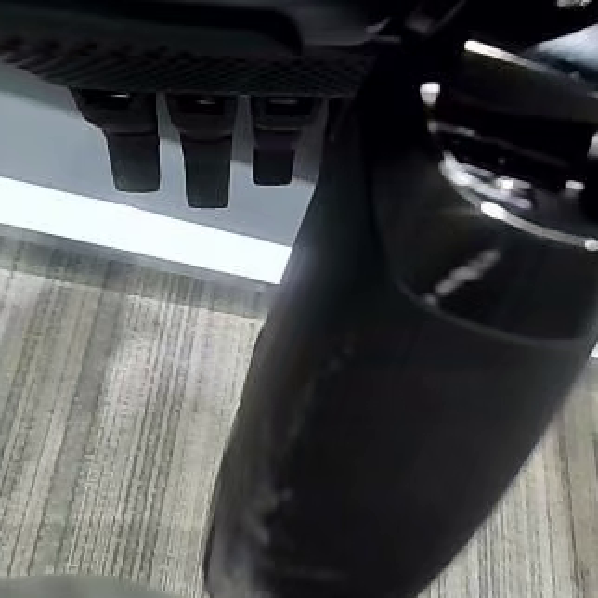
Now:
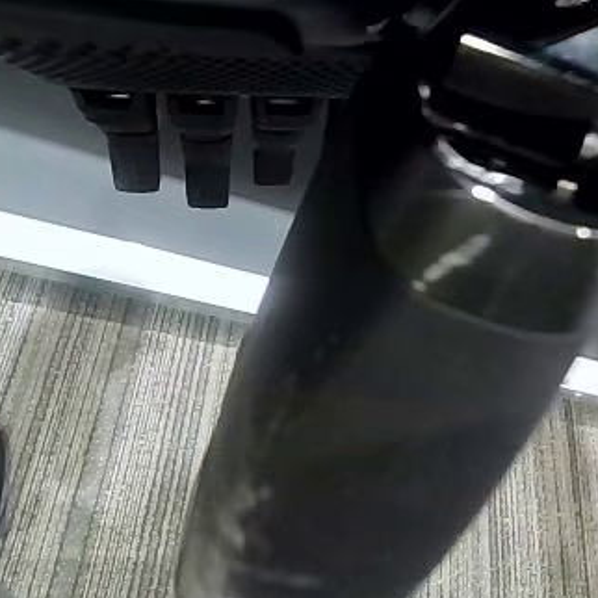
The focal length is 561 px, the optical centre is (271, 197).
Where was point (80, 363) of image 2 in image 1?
[61, 328]
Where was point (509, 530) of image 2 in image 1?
hidden
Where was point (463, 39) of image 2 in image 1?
on the gripper
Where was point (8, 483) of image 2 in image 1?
out of view
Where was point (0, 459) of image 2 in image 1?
out of view
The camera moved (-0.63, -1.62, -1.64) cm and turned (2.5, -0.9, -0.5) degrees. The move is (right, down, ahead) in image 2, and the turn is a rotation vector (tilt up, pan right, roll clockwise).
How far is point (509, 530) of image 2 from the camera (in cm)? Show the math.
Same point in image 1: hidden, so can't triangulate
Depth by eye ≈ 66.4 cm
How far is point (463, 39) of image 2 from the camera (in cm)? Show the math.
Same point in image 1: it moves with the camera, so can't triangulate
Depth by eye ≈ 5.6 cm
